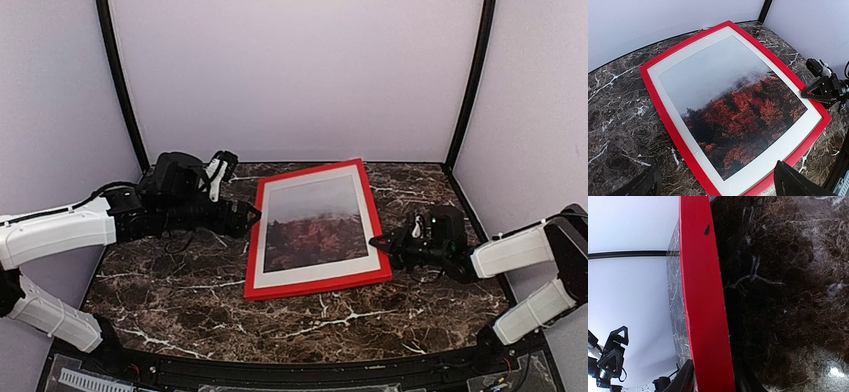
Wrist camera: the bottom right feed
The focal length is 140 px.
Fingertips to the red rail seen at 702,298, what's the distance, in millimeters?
around 53 millimetres

